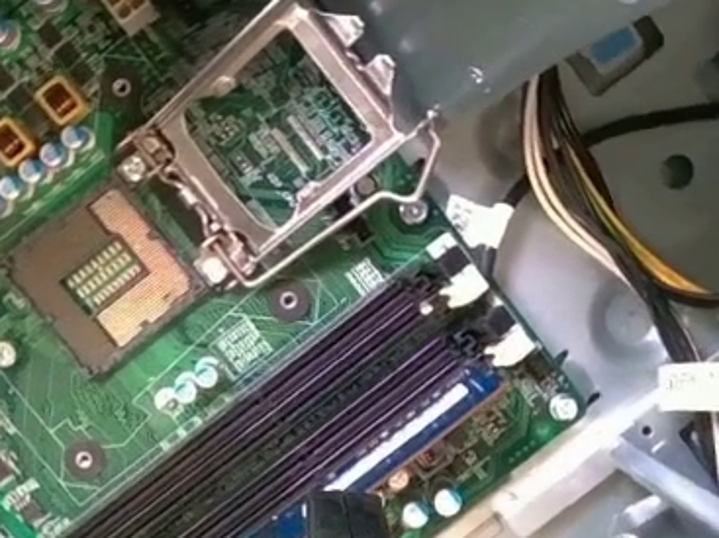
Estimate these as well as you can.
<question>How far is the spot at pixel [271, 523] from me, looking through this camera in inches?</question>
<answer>In camera coordinates, the spot at pixel [271, 523] has a depth of 8.2 inches.</answer>
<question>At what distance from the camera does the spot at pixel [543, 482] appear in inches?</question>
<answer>The depth of the spot at pixel [543, 482] is 9.3 inches.</answer>
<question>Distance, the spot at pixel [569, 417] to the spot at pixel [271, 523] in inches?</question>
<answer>The 3D distance between the spot at pixel [569, 417] and the spot at pixel [271, 523] comes to 3.6 inches.</answer>
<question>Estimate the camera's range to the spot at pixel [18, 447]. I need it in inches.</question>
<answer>The spot at pixel [18, 447] sits 8.4 inches from the camera.</answer>
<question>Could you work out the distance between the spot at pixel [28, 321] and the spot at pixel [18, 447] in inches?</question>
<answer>The direct distance between the spot at pixel [28, 321] and the spot at pixel [18, 447] works out to 1.5 inches.</answer>
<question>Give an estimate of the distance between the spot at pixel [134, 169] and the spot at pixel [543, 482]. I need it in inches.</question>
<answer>distance from the spot at pixel [134, 169] to the spot at pixel [543, 482] is roughly 6.0 inches</answer>
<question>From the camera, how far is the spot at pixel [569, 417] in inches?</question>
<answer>The distance from the camera to the spot at pixel [569, 417] is 9.0 inches.</answer>
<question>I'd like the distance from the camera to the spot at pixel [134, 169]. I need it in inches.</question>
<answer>The camera is separated from the spot at pixel [134, 169] by 8.3 inches.</answer>
